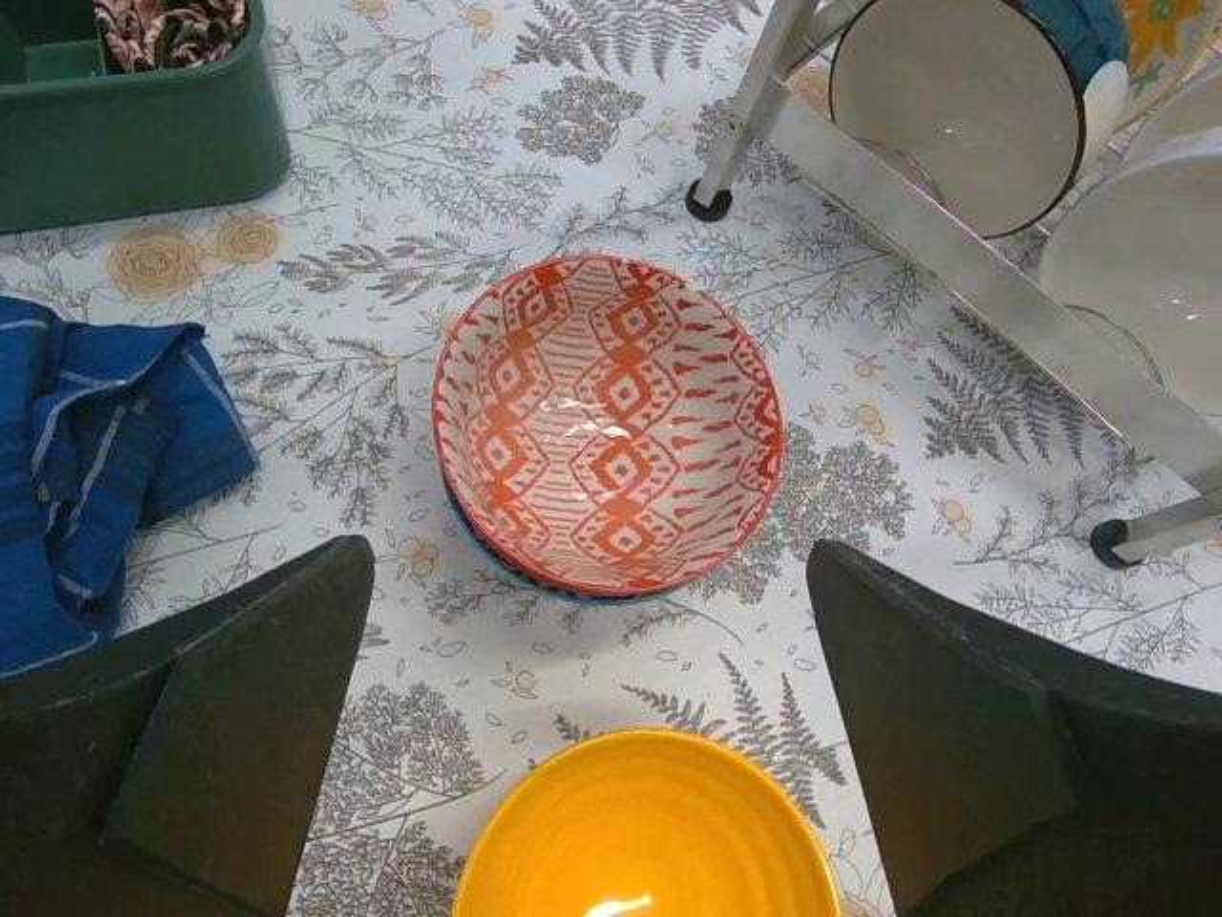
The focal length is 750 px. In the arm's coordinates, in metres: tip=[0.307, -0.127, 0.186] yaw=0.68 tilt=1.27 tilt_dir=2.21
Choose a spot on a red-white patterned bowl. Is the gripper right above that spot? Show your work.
Red-white patterned bowl: pixel (608, 411)
Where the gripper would land: (529, 662)
Gap right in the picture ≈ 0.023 m
Gap up in the picture ≈ 0.091 m
Picture right, in the arm's axes = (cos(yaw), sin(yaw)) = (cos(0.68), sin(0.68)) = (0.778, 0.629)
Picture up, in the arm's axes = (-sin(yaw), cos(yaw)) = (-0.629, 0.778)
Move = gap right · picture right + gap up · picture up = 0.023 · (0.778, 0.629) + 0.091 · (-0.629, 0.778) = (-0.039, 0.085) m
Target = tip + move = (0.307, -0.127) + (-0.039, 0.085) = (0.268, -0.042) m
Distance to move = √((-0.039)² + 0.085²) = 0.094 m
Lined up (within 0.02 m)? 0.094 ≥ 0.02, so no
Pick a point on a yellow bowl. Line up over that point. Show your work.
Yellow bowl: pixel (642, 822)
Where the gripper would land: (529, 662)
Gap right in the picture ≈ 0.042 m
Gap up in the picture ≈ -0.057 m
Picture right, in the arm's axes = (cos(yaw), sin(yaw)) = (cos(0.68), sin(0.68)) = (0.778, 0.629)
Picture up, in the arm's axes = (-sin(yaw), cos(yaw)) = (-0.629, 0.778)
Move = gap right · picture right + gap up · picture up = 0.042 · (0.778, 0.629) + (-0.057) · (-0.629, 0.778) = (0.069, -0.018) m
Target = tip + move = (0.307, -0.127) + (0.069, -0.018) = (0.376, -0.145) m
Distance to move = √(0.069² + (-0.018)²) = 0.071 m
Lined up before the move (within 0.02 m)? 0.071 ≥ 0.02, so no
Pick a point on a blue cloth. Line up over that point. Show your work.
Blue cloth: pixel (121, 425)
Where the gripper would land: (529, 662)
Gap right in the picture ≈ -0.157 m
Gap up in the picture ≈ 0.075 m
Picture right, in the arm's axes = (cos(yaw), sin(yaw)) = (cos(0.68), sin(0.68)) = (0.778, 0.629)
Picture up, in the arm's axes = (-sin(yaw), cos(yaw)) = (-0.629, 0.778)
Move = gap right · picture right + gap up · picture up = -0.157 · (0.778, 0.629) + 0.075 · (-0.629, 0.778) = (-0.169, -0.040) m
Target = tip + move = (0.307, -0.127) + (-0.169, -0.040) = (0.138, -0.167) m
Distance to move = √((-0.169)² + (-0.040)²) = 0.174 m
Lined up before the move (within 0.02 m)? 0.174 ≥ 0.02, so no
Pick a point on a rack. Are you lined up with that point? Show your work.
Rack: pixel (854, 180)
Where the gripper would land: (529, 662)
Gap right in the picture ≈ 0.130 m
Gap up in the picture ≈ 0.202 m
Picture right, in the arm's axes = (cos(yaw), sin(yaw)) = (cos(0.68), sin(0.68)) = (0.778, 0.629)
Picture up, in the arm's axes = (-sin(yaw), cos(yaw)) = (-0.629, 0.778)
Move = gap right · picture right + gap up · picture up = 0.130 · (0.778, 0.629) + 0.202 · (-0.629, 0.778) = (-0.026, 0.239) m
Target = tip + move = (0.307, -0.127) + (-0.026, 0.239) = (0.281, 0.112) m
Distance to move = √((-0.026)² + 0.239²) = 0.240 m
Lined up (within 0.02 m)? 0.240 ≥ 0.02, so no
